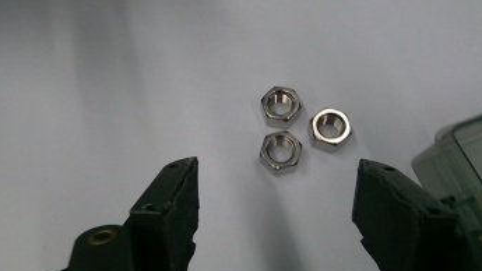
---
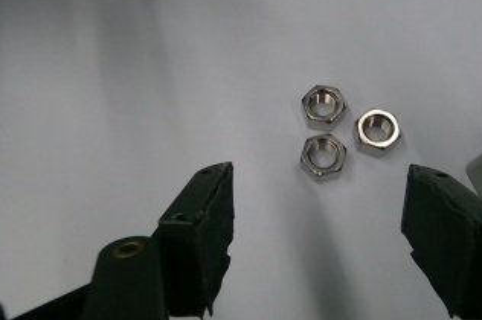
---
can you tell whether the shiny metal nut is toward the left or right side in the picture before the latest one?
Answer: right
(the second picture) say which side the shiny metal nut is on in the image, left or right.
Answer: right
